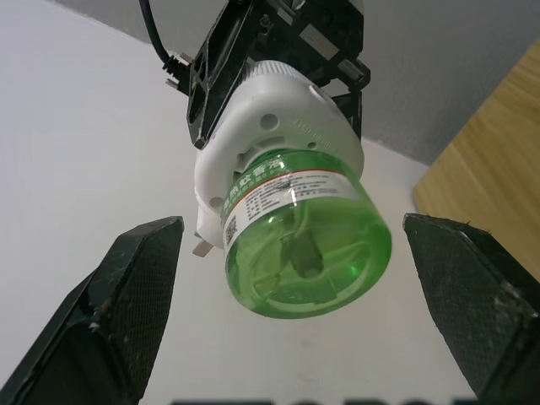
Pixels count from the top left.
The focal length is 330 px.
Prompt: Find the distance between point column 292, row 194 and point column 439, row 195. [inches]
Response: 19.0

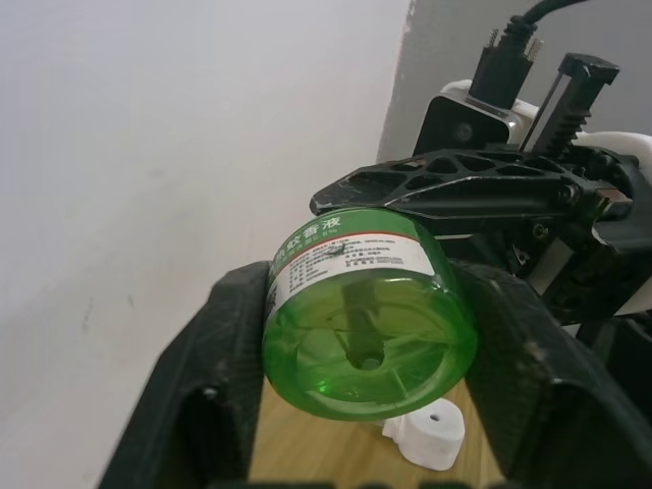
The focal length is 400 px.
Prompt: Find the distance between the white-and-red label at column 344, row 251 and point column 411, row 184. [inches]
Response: 1.4

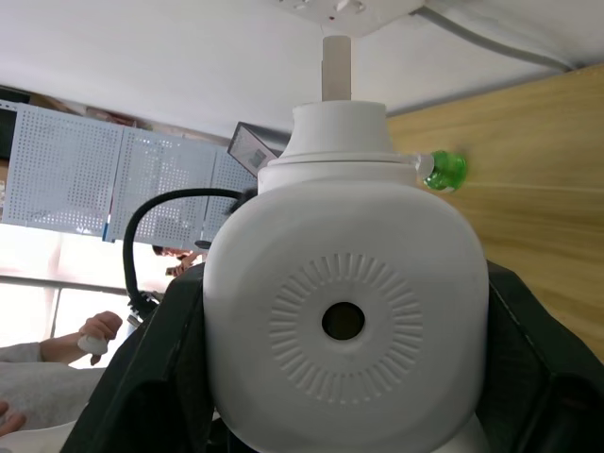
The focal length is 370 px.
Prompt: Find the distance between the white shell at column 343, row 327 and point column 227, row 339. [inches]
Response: 0.9

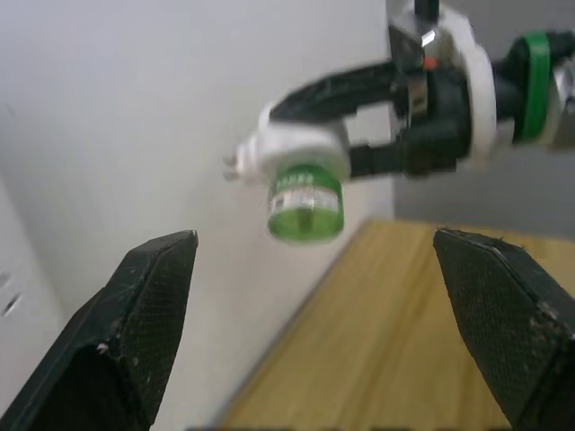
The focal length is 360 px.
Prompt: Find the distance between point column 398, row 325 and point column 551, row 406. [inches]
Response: 14.7

